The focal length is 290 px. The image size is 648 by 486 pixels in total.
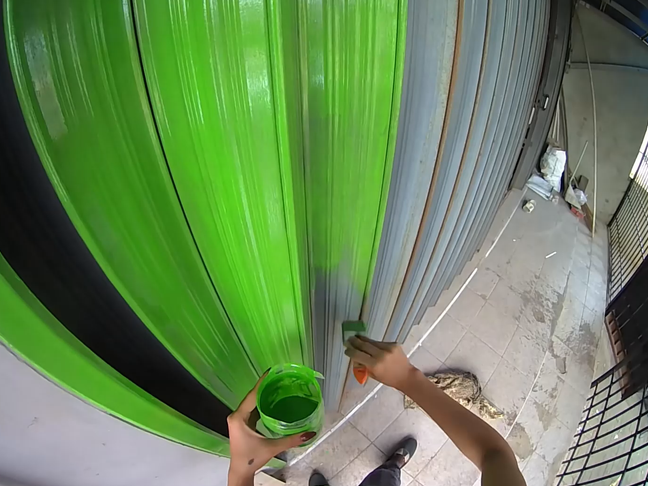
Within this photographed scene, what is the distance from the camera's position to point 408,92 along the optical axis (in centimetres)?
38.3

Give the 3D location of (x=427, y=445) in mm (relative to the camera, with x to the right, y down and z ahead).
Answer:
(499, 944, 1050)

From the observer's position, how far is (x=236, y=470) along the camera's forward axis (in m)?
0.26

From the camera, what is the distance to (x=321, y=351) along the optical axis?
28.10 inches

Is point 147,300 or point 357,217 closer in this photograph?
point 147,300

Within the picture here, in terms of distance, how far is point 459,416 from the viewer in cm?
36.6

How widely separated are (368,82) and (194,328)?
33.8cm

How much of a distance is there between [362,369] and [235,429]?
0.712 feet

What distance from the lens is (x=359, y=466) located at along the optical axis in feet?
3.23

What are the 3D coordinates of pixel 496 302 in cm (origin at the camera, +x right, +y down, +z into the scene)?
(111.5, 37.6, 159.9)

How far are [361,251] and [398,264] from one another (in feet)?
0.76

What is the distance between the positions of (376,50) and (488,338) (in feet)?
5.46

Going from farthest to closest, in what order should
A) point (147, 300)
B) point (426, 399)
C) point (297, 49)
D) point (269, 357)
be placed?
point (269, 357) > point (426, 399) > point (297, 49) > point (147, 300)

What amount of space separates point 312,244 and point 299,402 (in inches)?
10.01

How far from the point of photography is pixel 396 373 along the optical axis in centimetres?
42.7

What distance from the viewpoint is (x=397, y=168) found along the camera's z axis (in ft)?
1.56

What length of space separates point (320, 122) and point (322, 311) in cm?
38.6

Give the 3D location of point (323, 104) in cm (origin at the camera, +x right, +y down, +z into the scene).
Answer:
(0.0, -15.6, 30.1)

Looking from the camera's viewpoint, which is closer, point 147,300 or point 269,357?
point 147,300

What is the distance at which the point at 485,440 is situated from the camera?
31.0cm

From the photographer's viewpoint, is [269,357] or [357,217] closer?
[357,217]

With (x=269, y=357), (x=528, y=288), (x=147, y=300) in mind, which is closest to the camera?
(x=147, y=300)

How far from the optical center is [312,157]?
347 millimetres
